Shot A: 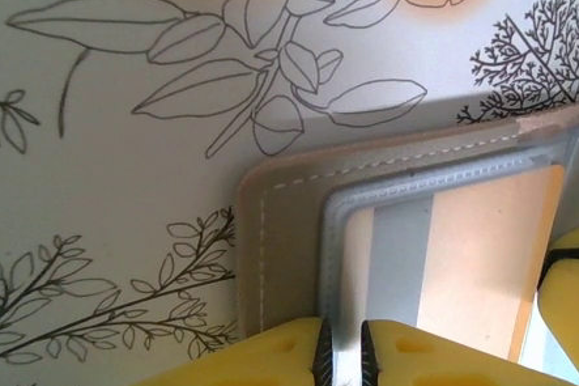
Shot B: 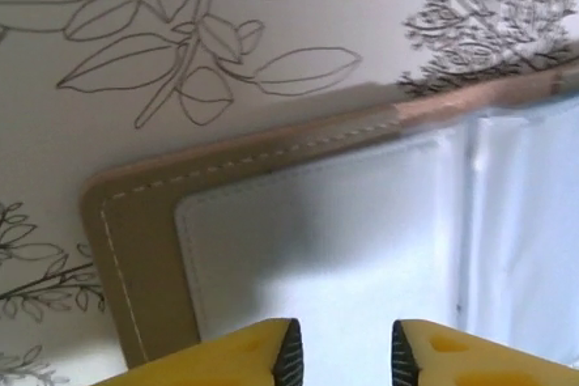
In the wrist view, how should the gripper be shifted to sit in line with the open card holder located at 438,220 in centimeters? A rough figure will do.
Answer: right 2 / up 1
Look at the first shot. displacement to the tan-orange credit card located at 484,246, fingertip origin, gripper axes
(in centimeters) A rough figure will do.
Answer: right 3 / up 1 / forward 2
